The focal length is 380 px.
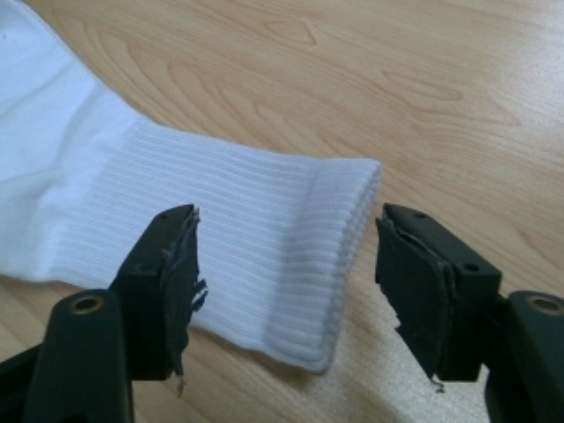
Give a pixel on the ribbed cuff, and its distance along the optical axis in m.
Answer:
(279, 247), 0.129 m

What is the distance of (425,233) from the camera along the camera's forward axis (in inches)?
3.34

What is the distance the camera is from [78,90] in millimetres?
172

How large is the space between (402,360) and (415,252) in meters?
0.058

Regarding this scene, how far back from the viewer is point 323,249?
12.3 cm

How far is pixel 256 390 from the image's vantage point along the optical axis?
0.395 feet

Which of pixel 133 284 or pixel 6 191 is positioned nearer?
pixel 133 284

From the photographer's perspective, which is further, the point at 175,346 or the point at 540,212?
the point at 540,212

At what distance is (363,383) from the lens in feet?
0.397

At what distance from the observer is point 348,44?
19.3 cm

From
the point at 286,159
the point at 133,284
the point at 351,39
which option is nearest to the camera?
the point at 133,284

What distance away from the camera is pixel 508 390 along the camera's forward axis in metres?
0.068

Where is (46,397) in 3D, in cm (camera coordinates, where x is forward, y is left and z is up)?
(4.8, 3.1, -2.4)

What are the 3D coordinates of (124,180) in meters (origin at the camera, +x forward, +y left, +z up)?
(0.144, 0.061, 0.012)

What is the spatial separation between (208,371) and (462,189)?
0.378 ft

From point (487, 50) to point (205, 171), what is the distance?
0.483ft

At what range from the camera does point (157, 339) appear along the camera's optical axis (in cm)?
7.0

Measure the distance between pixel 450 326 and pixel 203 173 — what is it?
0.100m
